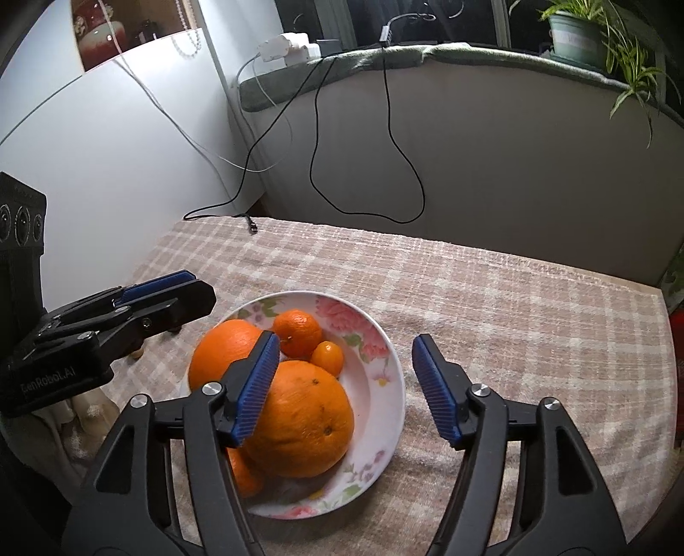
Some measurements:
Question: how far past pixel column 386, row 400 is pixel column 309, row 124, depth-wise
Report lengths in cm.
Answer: ~33 cm

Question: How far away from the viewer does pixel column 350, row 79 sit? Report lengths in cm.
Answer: ~38 cm

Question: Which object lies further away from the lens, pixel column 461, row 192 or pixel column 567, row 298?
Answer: pixel column 461, row 192

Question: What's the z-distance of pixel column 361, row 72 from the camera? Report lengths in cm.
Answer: ~36 cm

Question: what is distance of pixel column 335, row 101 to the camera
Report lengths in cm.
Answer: ~43 cm

